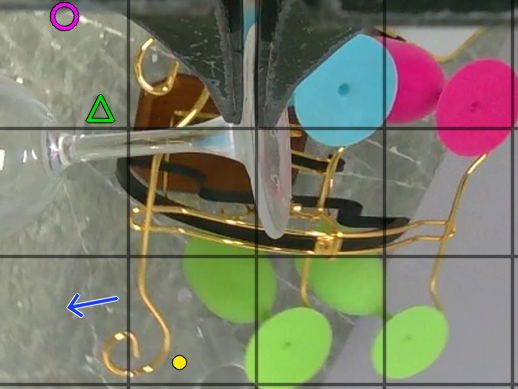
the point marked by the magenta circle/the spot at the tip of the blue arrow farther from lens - the spot at the tip of the blue arrow
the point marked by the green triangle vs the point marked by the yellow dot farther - the point marked by the yellow dot
